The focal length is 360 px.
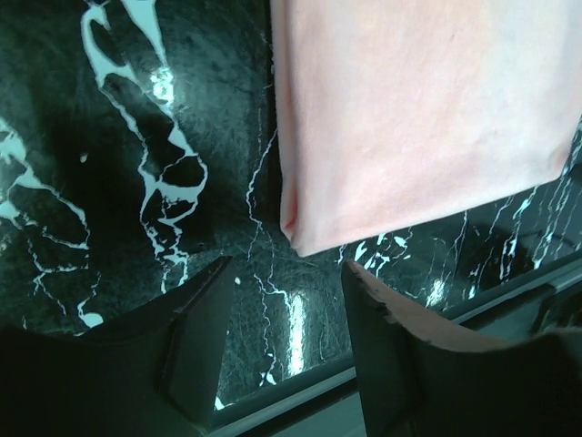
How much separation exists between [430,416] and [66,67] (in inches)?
5.33

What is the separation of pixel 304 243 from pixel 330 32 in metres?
0.09

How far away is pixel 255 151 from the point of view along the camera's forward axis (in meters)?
0.15

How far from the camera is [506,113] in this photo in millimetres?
203

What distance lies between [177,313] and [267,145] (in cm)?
9.1

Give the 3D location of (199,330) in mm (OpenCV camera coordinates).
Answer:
(-26, 30, 98)

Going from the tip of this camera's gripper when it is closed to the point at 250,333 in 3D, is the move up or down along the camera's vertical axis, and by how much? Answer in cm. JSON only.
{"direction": "down", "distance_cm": 4.1}

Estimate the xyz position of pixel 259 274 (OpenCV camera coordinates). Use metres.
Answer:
(-0.016, 0.026, 0.179)

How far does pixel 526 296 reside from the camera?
14.80 inches

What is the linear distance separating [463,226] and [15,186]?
0.850 ft

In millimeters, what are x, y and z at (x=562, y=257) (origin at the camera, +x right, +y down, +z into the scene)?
(293, 38, 380)

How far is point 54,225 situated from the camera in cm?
12.4

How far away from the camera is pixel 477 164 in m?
0.21

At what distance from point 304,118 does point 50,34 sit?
3.40 inches

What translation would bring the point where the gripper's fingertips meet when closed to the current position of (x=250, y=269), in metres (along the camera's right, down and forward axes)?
(-0.019, 0.004, 0.025)

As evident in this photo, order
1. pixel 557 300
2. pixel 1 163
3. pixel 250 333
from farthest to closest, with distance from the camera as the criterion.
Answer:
pixel 557 300 > pixel 250 333 > pixel 1 163

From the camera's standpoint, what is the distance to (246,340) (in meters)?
0.19

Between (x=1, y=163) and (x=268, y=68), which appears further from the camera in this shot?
(x=268, y=68)

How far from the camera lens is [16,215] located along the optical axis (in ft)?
0.39

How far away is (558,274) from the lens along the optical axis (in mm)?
396

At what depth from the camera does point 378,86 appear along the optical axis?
15.4 cm

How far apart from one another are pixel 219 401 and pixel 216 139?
0.14 metres

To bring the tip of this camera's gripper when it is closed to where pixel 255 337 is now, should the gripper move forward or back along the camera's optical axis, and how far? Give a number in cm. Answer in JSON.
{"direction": "forward", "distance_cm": 4.4}

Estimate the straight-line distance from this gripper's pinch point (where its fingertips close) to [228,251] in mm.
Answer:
32

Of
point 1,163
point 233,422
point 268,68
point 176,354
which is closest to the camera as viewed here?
point 176,354

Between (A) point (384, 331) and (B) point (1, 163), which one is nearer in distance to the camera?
(A) point (384, 331)

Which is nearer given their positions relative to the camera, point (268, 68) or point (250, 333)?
point (268, 68)
